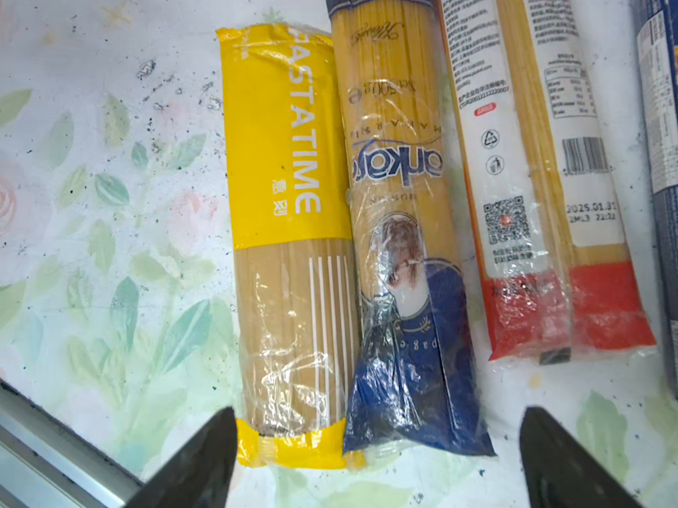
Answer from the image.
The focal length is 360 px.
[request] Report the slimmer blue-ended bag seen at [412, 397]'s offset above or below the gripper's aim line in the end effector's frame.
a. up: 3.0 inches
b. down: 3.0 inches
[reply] b.
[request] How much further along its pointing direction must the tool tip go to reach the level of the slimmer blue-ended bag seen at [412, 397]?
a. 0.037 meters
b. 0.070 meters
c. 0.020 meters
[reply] b.
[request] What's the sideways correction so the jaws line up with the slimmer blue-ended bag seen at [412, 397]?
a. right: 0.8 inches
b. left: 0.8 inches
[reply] a.
